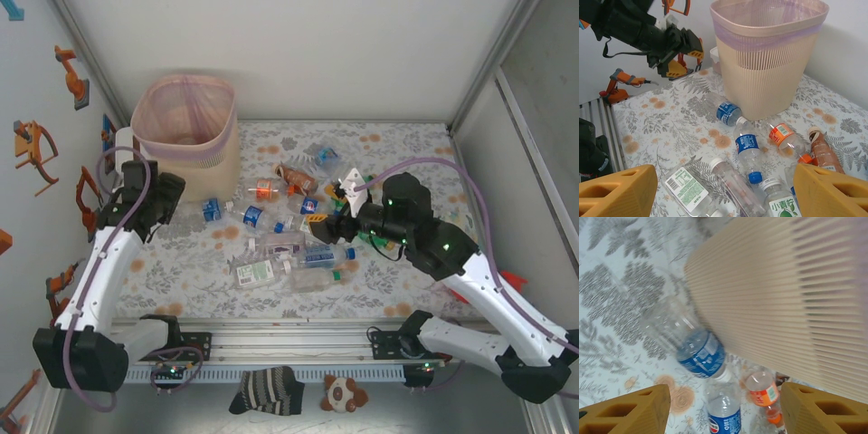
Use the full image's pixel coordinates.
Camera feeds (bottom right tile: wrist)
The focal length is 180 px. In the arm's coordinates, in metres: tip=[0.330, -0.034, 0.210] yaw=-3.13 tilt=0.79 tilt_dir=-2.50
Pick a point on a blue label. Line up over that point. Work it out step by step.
Blue label: pixel (699, 353)
Going straight down, the gripper lands at: (635, 350)
Offset right in the image ≈ 0.065 m
Offset up in the image ≈ -0.004 m
Image right, in the arm's axes = (cos(yaw), sin(yaw)) = (cos(-3.13), sin(-3.13)) = (-1.000, -0.012)
Image up, in the arm's axes = (-sin(yaw), cos(yaw)) = (0.012, -1.000)
Move = offset right × image right + offset up × image up = 0.065 × (-1.000, -0.012) + (-0.004) × (0.012, -1.000) = (-0.065, 0.003) m
Target = tip + move = (0.330, -0.034) + (-0.065, 0.003) = (0.265, -0.031) m
Length of the move = √((-0.065)² + 0.003²) = 0.065 m
Lined up before moving (within 0.02 m)? 0.065 ≥ 0.02, so no
